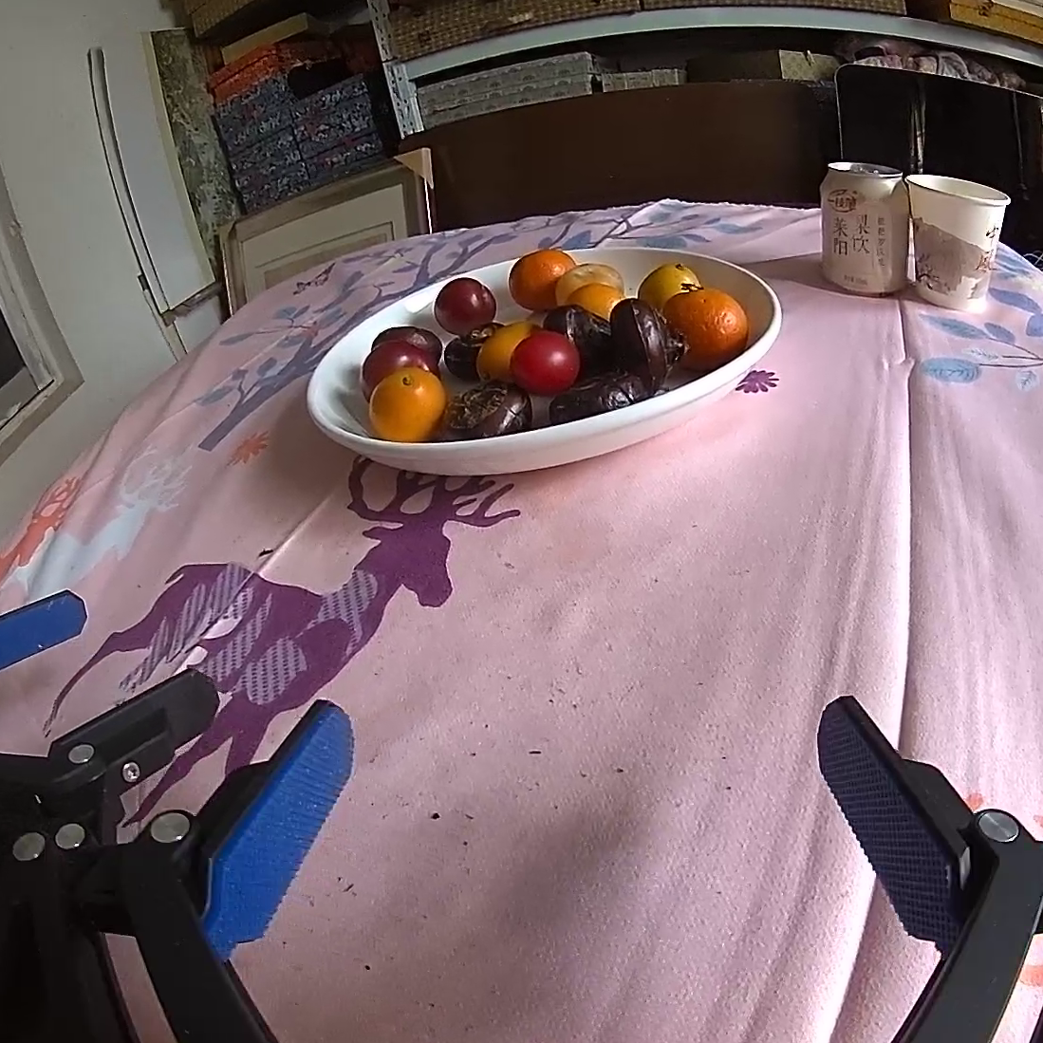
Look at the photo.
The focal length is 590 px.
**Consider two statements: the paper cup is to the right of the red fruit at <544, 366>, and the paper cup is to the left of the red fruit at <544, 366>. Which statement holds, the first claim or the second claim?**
the first claim

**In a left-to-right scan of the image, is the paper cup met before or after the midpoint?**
after

